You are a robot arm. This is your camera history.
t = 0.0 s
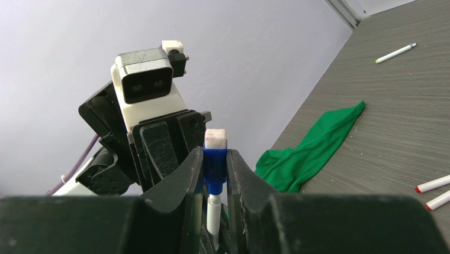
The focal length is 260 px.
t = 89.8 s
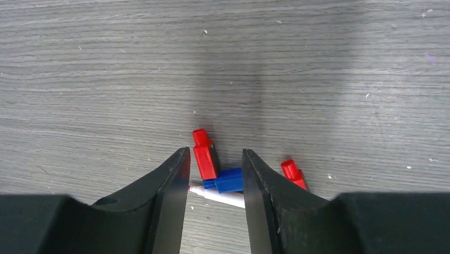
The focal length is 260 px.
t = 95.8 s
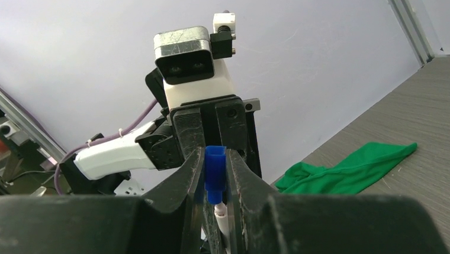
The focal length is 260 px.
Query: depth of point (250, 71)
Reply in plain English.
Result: Point (250, 71) sits 72.9 centimetres from the camera.
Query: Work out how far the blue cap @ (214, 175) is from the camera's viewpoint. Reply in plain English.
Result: The blue cap @ (214, 175) lies at roughly 13.1 centimetres from the camera.
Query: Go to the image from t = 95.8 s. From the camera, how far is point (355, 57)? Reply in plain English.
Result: From where the picture was taken, point (355, 57) is about 76.6 centimetres away.
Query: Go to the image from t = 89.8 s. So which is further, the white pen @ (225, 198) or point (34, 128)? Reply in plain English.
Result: Looking at the white pen @ (225, 198) and point (34, 128), the one further back is point (34, 128).
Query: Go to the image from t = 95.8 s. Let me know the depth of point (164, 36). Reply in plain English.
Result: Relative to the camera, point (164, 36) sits at a depth of 18.4 centimetres.
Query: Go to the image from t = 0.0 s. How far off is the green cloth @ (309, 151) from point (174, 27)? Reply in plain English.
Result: The actual distance between point (174, 27) and the green cloth @ (309, 151) is close to 46.9 centimetres.
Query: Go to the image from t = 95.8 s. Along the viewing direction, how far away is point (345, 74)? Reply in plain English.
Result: The camera is separated from point (345, 74) by 77.5 centimetres.
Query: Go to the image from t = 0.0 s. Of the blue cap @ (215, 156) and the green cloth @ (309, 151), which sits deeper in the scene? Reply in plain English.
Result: Depth comparison of the blue cap @ (215, 156) and the green cloth @ (309, 151): the farther is the green cloth.
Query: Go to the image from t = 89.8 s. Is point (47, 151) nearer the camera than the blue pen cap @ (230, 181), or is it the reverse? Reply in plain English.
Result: When point (47, 151) and the blue pen cap @ (230, 181) are compared by distance to the camera, the closer is the blue pen cap @ (230, 181).
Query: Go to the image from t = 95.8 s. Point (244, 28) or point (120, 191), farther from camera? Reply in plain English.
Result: Of point (244, 28) and point (120, 191), the more distant from the viewpoint is point (244, 28).
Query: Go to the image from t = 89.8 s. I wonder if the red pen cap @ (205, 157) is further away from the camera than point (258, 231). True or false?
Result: true
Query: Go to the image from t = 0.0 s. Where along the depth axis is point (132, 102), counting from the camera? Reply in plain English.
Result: From the lens, point (132, 102) is about 22.4 centimetres away.
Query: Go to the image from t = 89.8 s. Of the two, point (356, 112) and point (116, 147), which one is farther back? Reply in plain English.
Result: Of point (356, 112) and point (116, 147), the one sitting further away is point (116, 147).
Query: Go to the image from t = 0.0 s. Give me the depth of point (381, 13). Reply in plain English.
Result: The camera is separated from point (381, 13) by 71.1 centimetres.
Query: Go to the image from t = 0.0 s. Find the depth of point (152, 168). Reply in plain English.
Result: In camera coordinates, point (152, 168) has a depth of 21.1 centimetres.
